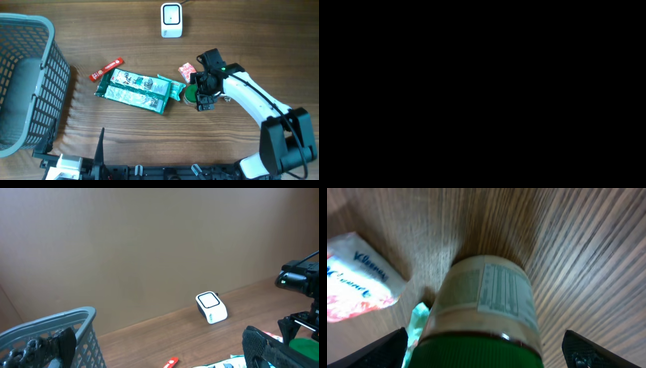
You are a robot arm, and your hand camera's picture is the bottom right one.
gap fingertips the label near column 501, row 288: 0.033 m
